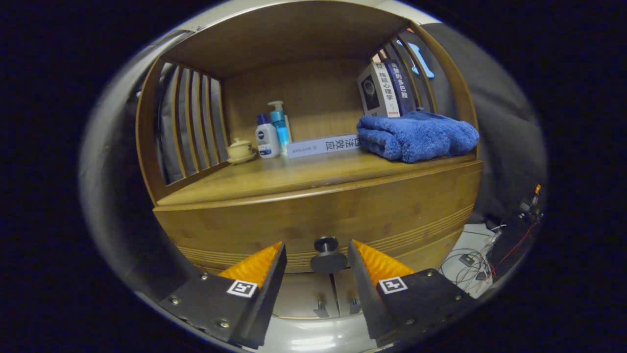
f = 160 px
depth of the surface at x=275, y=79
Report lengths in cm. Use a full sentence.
The surface at x=275, y=79 is at a depth of 41.3 centimeters.
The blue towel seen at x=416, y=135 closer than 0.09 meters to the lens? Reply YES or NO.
NO.
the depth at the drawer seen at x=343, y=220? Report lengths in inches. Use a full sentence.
The drawer seen at x=343, y=220 appears at a camera distance of 5.9 inches.
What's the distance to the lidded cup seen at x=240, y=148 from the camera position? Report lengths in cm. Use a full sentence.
The distance from the camera to the lidded cup seen at x=240, y=148 is 35.7 centimeters.
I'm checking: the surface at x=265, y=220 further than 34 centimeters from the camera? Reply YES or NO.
NO.
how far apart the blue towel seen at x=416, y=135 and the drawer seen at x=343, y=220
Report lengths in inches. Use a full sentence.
The actual distance between the blue towel seen at x=416, y=135 and the drawer seen at x=343, y=220 is close to 5.1 inches.
